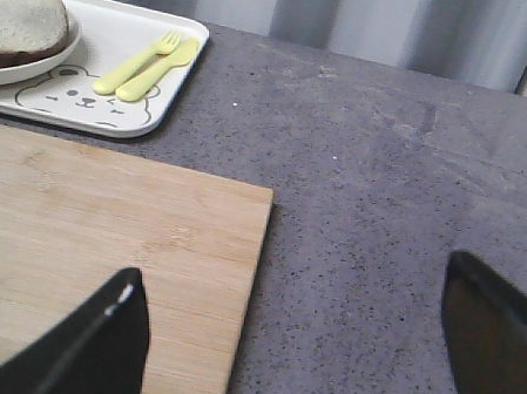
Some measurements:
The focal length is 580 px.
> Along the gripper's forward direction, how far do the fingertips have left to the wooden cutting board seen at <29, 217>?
22.7 cm
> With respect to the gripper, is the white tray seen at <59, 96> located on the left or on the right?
left
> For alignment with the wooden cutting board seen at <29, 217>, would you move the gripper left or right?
left
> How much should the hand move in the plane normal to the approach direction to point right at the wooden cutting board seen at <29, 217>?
left: 16.7 cm; down: 10.0 cm
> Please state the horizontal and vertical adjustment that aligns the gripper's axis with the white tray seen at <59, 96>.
left: 20.7 cm; down: 6.8 cm
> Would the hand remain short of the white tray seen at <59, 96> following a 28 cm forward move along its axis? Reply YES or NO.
YES
